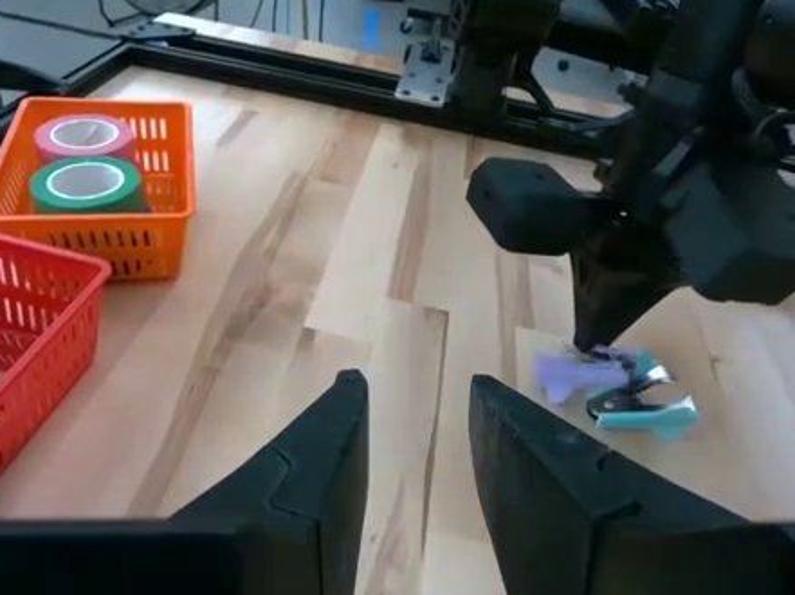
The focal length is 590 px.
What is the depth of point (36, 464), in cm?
28.9
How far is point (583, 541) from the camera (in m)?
0.062
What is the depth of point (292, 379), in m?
0.359
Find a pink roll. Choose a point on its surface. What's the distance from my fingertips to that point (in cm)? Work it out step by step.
Where the fingertips would meet: at (421, 400), depth ~ 11.0 cm
Pink roll: at (80, 136), depth ~ 41.6 cm
Ahead = object depth - fingertip depth = 41.6 - 11.0 = 30.6 cm
Right of the fingertips ~ -21.6 cm
Down from the fingertips ~ -13.5 cm
Straight-line distance = sqrt(ahead**2 + right**2 + down**2) = sqrt(30.6**2 + (-21.6)**2 + (-13.5)**2) = 39.8 cm
